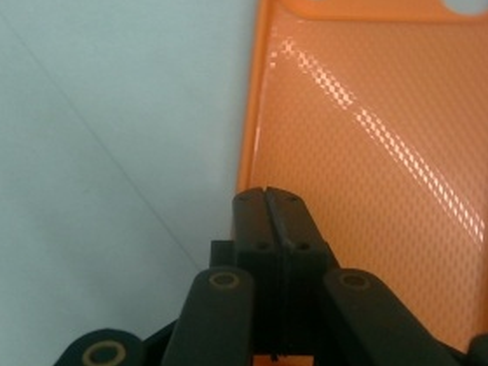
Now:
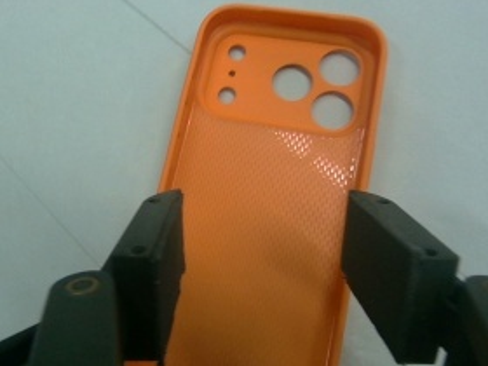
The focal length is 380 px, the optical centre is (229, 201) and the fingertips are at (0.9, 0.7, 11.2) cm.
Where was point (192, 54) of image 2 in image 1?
out of view
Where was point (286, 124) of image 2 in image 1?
[404, 16]
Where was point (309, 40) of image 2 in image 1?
out of view
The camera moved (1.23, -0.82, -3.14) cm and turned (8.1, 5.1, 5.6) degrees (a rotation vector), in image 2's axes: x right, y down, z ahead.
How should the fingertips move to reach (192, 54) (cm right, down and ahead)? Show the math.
Same point in image 1: out of view, so can't triangulate
Depth ≈ 15.9 cm
Right of the camera = (x − centre x) × depth / focal length = (192 − 229) × 15.9 / 380 = -1.5 cm
Down from the camera = (y − centre y) × depth / focal length = (54 − 201) × 15.9 / 380 = -6.2 cm
From the fingertips = (right, down, depth) − fingertips = (-1.5, -6.2, 15.9) − (0.9, 0.7, 11.2) = (-2.4, -6.9, 4.7) cm
Is that point where the fingertips would close? no
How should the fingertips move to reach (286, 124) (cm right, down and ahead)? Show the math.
Same point in image 1: (404, 16)
Lens distortion: small
Corrected for the turn = (404, 16) rotated by (-8.1, -5.1, -5.6) degrees = (342, 70)
Shift in x = 342 − 286 = 56 px
Pixels from centre = 342 − 229 = 113 px
Depth = (focal length × move right − pixels from centre × move ahead) / shift = (380 × 1.23 − 113 × (-3.14)) / 56 = (467.4 − (-354.82)) / 56 = 822.22 / 56 = 14.7 cm
Right of the camera = (x − centre x) × depth / focal length = (286 − 229) × 14.7 / 380 = 2.2 cm
Down from the camera = (y − centre y) × depth / focal length = (124 − 201) × 14.7 / 380 = -3.0 cm
From the fingertips = (right, down, depth) − fingertips = (2.2, -3.0, 14.7) − (0.9, 0.7, 11.2) = (1.3, -3.7, 3.5) cm
Is that point where the fingertips would close? no
